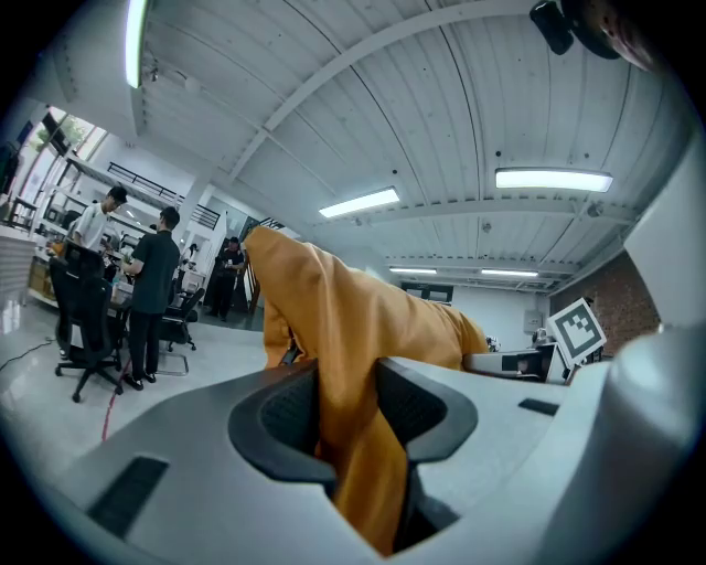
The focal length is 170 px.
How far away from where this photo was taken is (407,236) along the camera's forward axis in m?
3.229

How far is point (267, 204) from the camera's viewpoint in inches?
113.23

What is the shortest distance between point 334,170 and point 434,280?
4.492 meters

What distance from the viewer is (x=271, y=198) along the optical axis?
111.23 inches

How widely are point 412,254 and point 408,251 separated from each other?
205mm

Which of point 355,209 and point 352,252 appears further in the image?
point 352,252

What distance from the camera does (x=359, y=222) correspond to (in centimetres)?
248.3

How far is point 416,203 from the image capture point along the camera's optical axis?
2214 millimetres

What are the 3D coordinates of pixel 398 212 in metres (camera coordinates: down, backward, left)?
(-1.062, -2.440, -0.746)

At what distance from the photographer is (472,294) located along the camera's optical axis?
4.538 metres

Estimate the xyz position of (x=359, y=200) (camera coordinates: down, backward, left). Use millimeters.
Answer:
(-942, -1844, -95)

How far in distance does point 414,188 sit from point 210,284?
16.788ft

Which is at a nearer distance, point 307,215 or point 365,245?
point 307,215

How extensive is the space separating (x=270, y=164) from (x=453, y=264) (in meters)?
4.139

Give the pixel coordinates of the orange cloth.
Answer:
[351, 376]

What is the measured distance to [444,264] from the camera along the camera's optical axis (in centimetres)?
371.6

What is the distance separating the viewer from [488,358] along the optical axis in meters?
0.155
